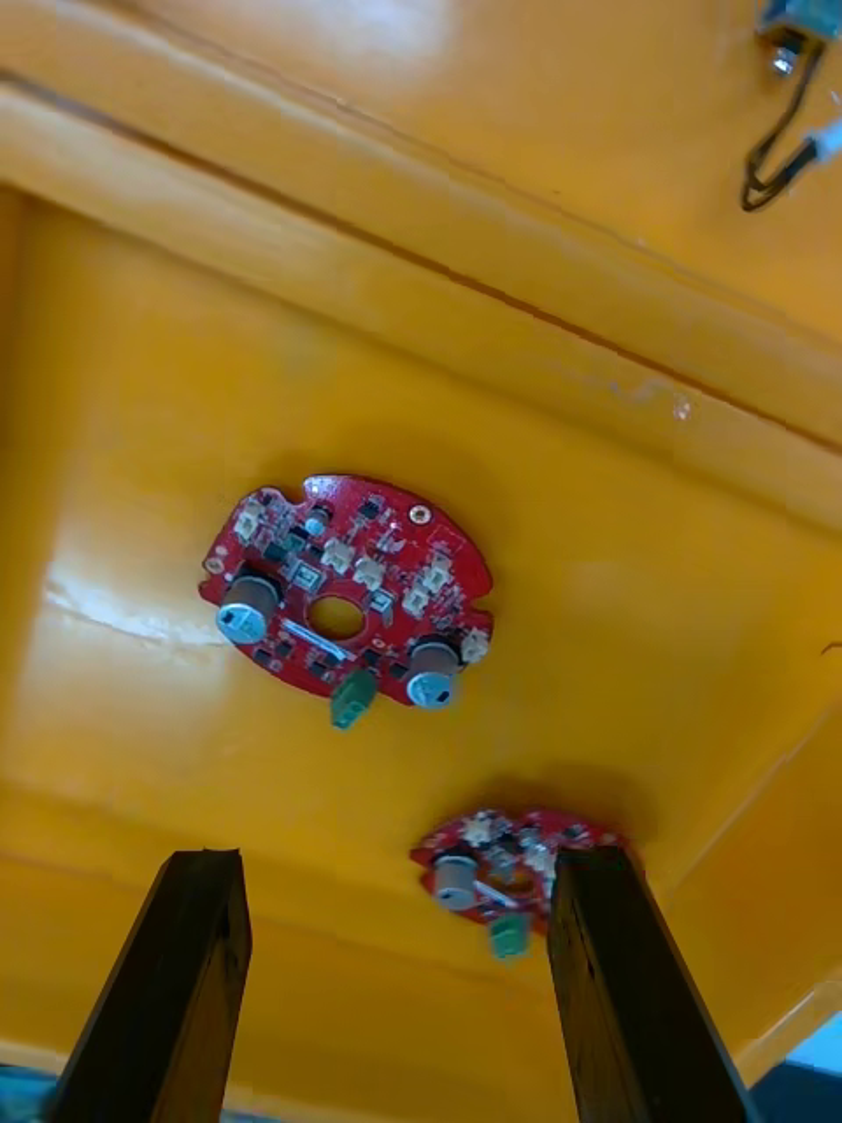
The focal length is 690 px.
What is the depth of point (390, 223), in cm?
12.3
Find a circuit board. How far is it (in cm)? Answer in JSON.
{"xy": [407, 571], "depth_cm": 21.3}
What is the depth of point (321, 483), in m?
0.200
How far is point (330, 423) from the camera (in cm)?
20.6
